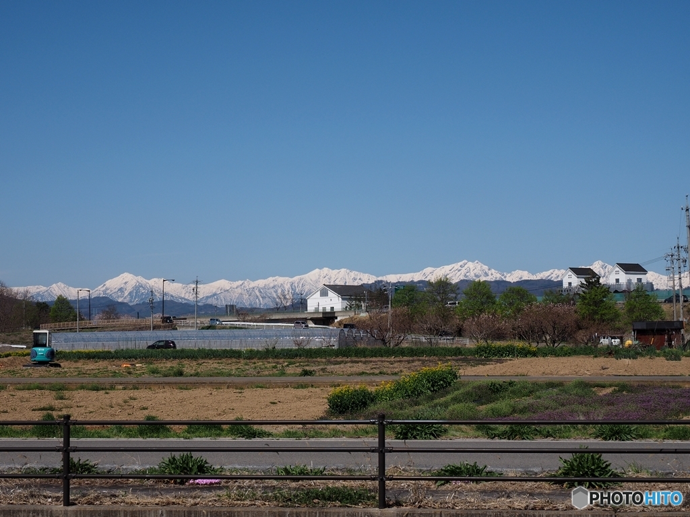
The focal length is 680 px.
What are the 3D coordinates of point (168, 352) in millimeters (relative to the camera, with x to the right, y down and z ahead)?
(-15647, 8347, 60406)

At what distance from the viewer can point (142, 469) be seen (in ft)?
33.9

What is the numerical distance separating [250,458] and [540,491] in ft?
17.8

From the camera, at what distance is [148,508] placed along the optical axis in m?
7.59

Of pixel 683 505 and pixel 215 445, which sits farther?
pixel 215 445

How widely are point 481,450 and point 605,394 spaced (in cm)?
1859

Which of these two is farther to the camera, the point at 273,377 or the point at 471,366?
the point at 471,366

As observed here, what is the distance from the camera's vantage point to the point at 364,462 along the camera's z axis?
37.1ft

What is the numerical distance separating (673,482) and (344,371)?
1361 inches

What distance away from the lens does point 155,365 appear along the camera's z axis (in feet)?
169

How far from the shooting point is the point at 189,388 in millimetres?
31906

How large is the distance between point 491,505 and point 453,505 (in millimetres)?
419

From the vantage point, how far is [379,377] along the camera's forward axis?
1368 inches

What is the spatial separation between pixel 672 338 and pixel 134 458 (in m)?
56.3

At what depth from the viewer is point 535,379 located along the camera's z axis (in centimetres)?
3209

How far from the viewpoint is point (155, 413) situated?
23.0 meters

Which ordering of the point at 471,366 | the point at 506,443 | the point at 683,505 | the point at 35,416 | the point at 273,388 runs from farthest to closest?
the point at 471,366 → the point at 273,388 → the point at 35,416 → the point at 506,443 → the point at 683,505

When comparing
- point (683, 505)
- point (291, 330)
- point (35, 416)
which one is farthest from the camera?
point (291, 330)

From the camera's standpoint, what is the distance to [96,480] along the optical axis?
357 inches

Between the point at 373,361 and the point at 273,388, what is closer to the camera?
the point at 273,388

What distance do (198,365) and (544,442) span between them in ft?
132

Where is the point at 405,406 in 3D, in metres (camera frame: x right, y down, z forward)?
(1.97, 4.79, 21.92)

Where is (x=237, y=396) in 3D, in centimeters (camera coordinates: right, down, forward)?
(-439, 565, 2778)
